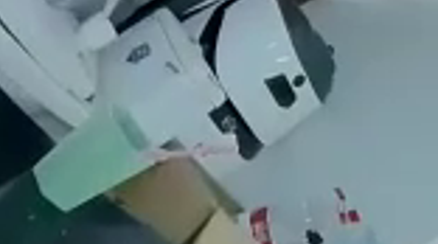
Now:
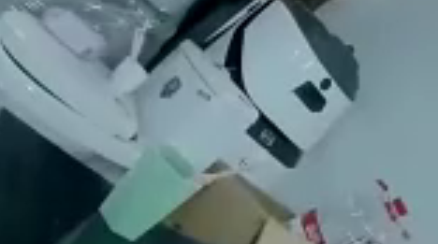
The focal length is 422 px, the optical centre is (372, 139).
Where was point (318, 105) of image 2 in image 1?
[287, 100]
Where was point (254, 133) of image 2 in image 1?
[216, 117]
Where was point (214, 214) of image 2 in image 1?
[161, 195]
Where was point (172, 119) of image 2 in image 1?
[134, 86]
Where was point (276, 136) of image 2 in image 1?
[238, 124]
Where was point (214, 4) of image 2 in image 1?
out of view
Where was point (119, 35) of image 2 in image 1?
out of view
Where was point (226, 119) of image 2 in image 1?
[190, 96]
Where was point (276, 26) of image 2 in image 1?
[259, 12]
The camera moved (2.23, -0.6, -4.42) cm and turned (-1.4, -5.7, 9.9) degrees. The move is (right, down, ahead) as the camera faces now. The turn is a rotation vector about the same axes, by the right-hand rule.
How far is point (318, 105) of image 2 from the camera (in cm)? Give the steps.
Same point in image 1: (287, 100)
Lens distortion: small
With the camera's turn undone = (287, 100) rotated by (1.4, 5.7, -9.9) degrees = (323, 102)
Parallax in x = 323 - 318 = 5 px, too small to triangulate
Depth by eye ≈ 164.3 cm
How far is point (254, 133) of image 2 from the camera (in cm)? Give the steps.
Same point in image 1: (216, 117)
Lens distortion: too large to triangulate
Depth by eye ≈ 151.6 cm
